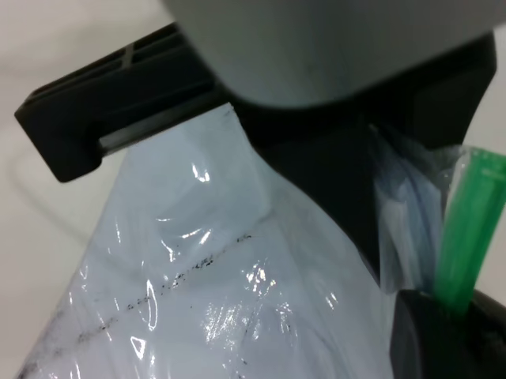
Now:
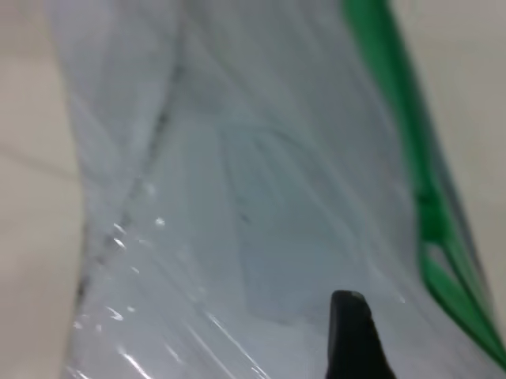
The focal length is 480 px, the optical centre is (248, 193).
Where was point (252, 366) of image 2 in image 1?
out of view
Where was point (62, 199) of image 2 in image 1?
[85, 211]
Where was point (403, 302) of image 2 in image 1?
hidden
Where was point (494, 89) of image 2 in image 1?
out of view
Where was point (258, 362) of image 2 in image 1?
out of view
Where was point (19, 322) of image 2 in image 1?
[30, 334]
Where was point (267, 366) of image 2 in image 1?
out of view
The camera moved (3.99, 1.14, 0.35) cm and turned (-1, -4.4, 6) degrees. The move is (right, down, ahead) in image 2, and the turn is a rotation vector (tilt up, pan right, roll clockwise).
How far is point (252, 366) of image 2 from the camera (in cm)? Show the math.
Match in image 1: out of view, so can't triangulate
Depth ≈ 26.1 cm
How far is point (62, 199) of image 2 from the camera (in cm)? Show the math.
Match in image 1: (85, 211)
Lens distortion: small
Corrected for the turn = (85, 211) rotated by (1, 4.4, -6) degrees = (127, 217)
Parallax in x = 127 − 62 = 65 px
Pixels from centre = 127 − 248 = -121 px
Depth = (focal length × move right − pixels from centre × move ahead) ÷ parallax = (480 × 3.99 − (-121) × 0.35) ÷ 65 = (1915.2 − (-42.35)) ÷ 65 = 1957.55 ÷ 65 = 30.1 cm
